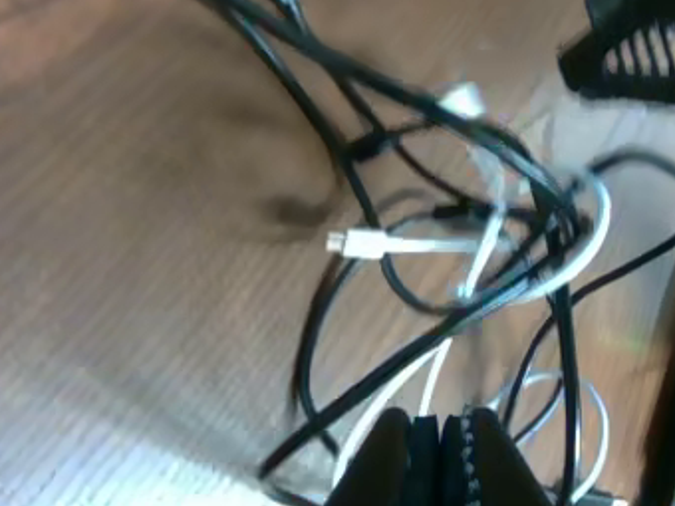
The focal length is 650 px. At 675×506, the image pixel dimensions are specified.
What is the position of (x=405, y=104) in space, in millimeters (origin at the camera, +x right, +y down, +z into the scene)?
(31, -66, 281)

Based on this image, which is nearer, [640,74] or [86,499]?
[640,74]

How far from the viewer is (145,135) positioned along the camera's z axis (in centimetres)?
23.3

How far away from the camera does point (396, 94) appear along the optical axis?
281 millimetres

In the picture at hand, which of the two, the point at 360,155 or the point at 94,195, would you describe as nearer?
the point at 94,195

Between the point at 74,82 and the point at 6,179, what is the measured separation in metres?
0.038

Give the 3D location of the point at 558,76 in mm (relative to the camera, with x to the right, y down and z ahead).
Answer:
(137, -110, 380)

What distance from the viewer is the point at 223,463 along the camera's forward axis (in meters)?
0.239

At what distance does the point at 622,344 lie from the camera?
393mm

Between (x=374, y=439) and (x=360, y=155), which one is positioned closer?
(x=374, y=439)

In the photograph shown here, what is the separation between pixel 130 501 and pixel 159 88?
0.453 feet

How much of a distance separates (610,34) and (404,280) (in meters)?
0.150

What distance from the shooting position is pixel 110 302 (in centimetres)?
22.2

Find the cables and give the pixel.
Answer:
(465, 237)

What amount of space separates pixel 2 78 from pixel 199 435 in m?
0.130

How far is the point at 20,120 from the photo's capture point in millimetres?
212

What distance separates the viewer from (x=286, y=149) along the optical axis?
265 mm

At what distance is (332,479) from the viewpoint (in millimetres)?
263
